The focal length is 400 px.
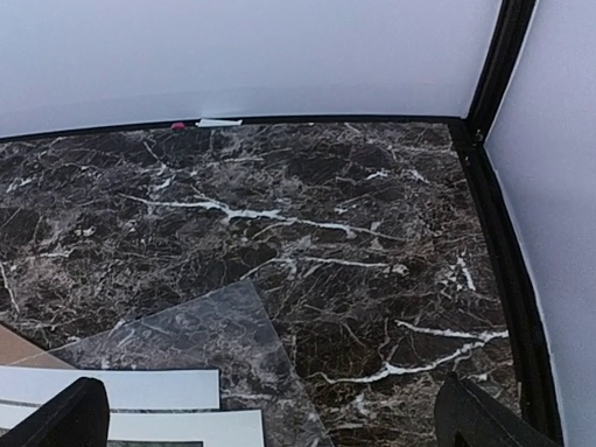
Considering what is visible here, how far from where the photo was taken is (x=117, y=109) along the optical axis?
52.0cm

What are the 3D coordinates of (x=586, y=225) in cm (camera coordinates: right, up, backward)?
(28.7, -0.6, -32.8)

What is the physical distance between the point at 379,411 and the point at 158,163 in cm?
37.7

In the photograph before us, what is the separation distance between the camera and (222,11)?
412mm

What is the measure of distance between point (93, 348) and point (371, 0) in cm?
47.7

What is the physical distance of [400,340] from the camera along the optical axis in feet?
1.151

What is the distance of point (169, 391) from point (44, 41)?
0.459m

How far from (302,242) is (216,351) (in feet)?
0.462

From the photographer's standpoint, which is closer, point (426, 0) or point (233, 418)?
point (233, 418)

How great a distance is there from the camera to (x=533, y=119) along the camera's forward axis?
16.36 inches

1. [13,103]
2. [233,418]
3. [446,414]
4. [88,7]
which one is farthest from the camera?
[13,103]

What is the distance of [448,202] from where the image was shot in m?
0.438

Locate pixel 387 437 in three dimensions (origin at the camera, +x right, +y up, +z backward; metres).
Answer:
(0.078, -0.180, -0.301)

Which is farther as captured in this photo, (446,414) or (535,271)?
(535,271)

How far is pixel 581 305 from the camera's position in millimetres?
330

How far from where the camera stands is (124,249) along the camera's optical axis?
16.01 inches

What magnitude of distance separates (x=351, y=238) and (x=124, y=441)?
0.969 ft

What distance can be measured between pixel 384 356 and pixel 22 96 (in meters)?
0.600

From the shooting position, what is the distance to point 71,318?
35.9 centimetres

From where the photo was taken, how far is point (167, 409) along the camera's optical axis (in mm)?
311

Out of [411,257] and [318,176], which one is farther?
[318,176]

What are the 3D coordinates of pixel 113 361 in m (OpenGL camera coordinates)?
(-0.172, -0.133, -0.337)

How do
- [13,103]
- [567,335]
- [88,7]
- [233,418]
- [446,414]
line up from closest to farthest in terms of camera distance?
[446,414]
[233,418]
[567,335]
[88,7]
[13,103]
